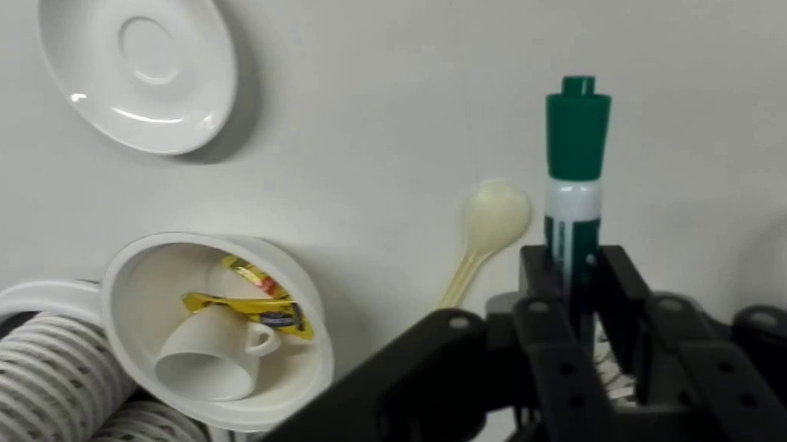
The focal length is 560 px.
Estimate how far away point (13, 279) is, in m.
0.435
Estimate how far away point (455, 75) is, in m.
0.317
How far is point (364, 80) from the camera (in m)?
0.327
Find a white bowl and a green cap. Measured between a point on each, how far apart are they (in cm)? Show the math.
White bowl: at (168, 265), depth ≈ 37.2 cm
Green cap: at (578, 109), depth ≈ 14.8 cm
Difference in the image plane ≈ 23.9 cm
Depth difference = 37.2 - 14.8 = 22.4 cm
Total distance = √(difference in the image plane² + depth difference²) = √(23.9² + 22.4²) = 32.8 cm
